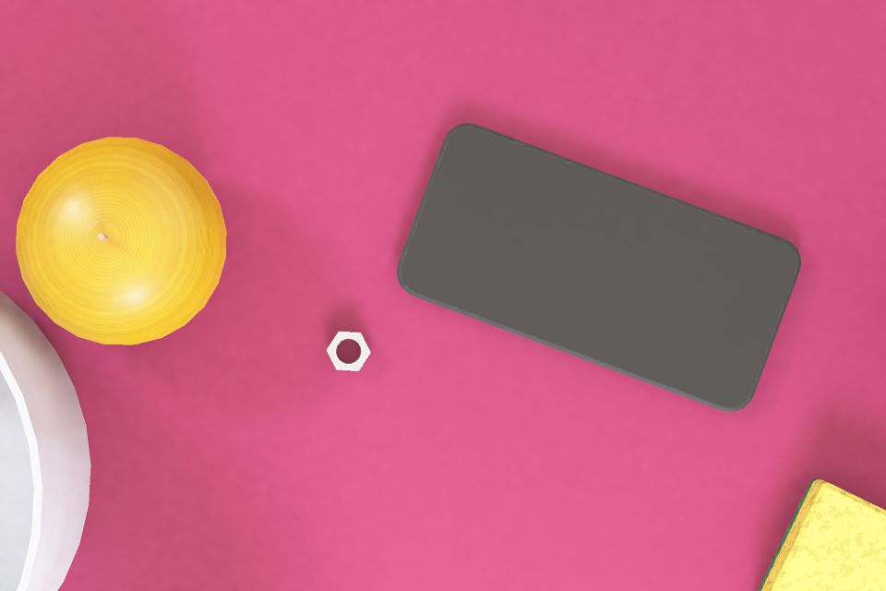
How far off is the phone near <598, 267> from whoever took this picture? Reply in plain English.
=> 83.9 cm or so.
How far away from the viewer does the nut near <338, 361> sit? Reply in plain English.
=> 83.9 cm from the camera.
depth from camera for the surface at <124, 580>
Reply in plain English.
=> About 84.7 cm from the camera.
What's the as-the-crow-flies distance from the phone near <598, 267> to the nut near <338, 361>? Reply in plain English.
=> Around 11.6 cm.
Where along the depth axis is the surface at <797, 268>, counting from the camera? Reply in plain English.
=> The camera is 83.9 cm from the surface at <797, 268>.
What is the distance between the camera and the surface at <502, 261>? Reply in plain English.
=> Its depth is about 83.9 cm.
